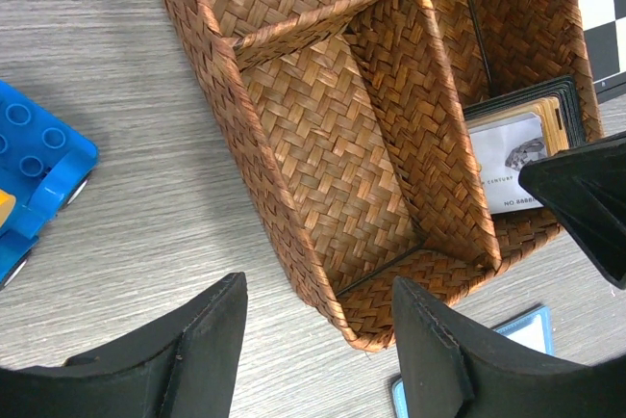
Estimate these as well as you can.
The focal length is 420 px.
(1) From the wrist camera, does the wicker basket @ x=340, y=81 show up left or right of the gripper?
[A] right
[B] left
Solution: A
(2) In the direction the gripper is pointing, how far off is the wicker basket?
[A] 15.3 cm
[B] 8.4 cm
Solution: A
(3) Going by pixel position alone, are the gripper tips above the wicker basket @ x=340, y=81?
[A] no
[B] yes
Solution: A
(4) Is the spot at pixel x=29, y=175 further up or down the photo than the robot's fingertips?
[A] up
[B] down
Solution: A
